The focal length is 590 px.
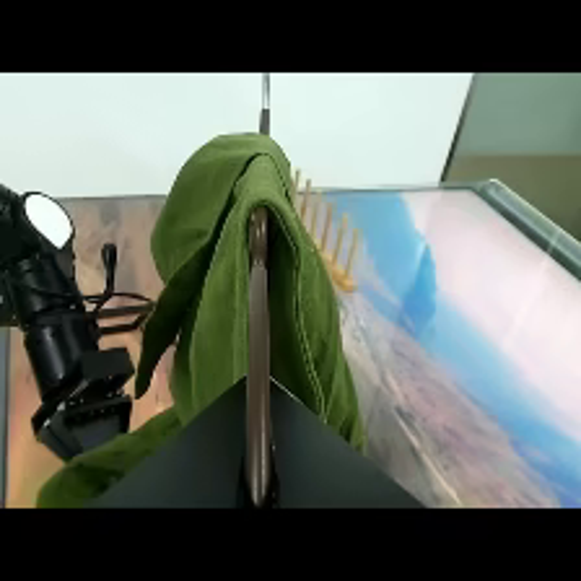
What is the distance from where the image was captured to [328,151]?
3.933 feet

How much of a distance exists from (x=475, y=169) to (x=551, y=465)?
1455 mm

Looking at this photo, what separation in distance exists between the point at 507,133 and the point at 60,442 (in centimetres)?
182.0

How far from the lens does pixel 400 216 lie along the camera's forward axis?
112.8 centimetres

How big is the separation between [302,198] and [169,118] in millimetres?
283

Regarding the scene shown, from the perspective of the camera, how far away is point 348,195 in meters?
1.174

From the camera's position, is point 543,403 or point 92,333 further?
point 543,403

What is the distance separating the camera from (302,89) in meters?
1.104

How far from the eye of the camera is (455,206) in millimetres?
1190

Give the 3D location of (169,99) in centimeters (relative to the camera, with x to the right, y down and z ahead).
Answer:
(-13.8, -37.4, 100.5)

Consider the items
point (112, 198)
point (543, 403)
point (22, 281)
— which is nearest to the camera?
point (22, 281)

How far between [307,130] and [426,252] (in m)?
0.343

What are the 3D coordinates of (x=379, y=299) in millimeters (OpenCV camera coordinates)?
(194, -33, 902)

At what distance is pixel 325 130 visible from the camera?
1169 millimetres

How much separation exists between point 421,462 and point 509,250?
57.0 cm

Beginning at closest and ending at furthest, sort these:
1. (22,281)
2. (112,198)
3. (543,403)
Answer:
(22,281) → (543,403) → (112,198)

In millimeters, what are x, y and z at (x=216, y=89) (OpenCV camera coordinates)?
(-60, -396, 1018)

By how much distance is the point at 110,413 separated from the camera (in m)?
0.504

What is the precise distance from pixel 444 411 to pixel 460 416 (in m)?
0.019

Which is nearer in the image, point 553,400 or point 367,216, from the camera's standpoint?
point 553,400

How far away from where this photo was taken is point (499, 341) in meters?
0.854

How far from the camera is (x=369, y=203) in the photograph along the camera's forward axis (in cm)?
115.9
